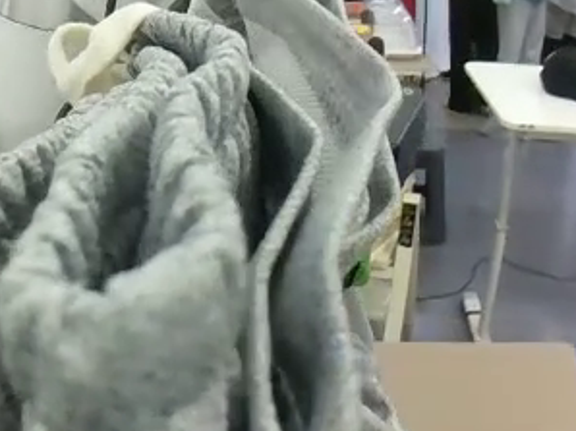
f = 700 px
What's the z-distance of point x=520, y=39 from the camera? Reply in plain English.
Seen from the camera, point x=520, y=39 lies at a depth of 3713 millimeters.

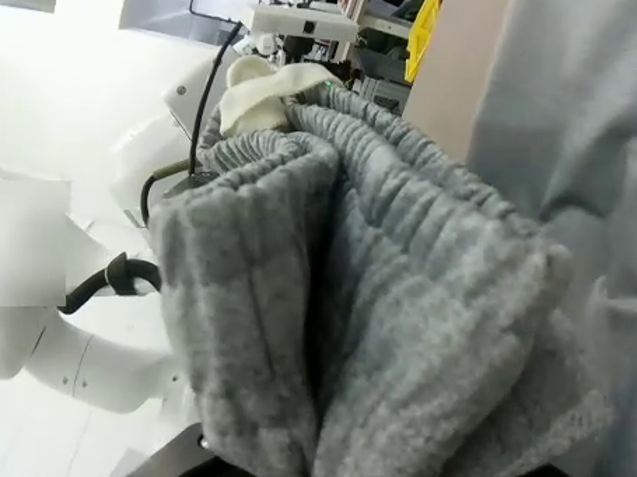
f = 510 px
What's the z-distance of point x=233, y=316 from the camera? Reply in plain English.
Seen from the camera, point x=233, y=316 lies at a depth of 93 millimeters.

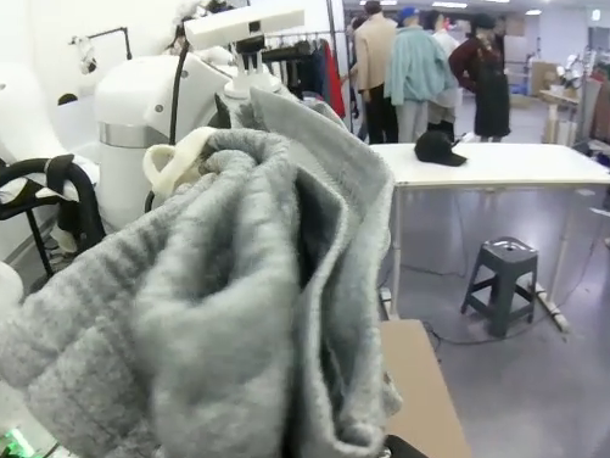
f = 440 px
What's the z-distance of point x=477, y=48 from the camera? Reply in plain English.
Seen from the camera, point x=477, y=48 lies at a depth of 3411 millimeters.

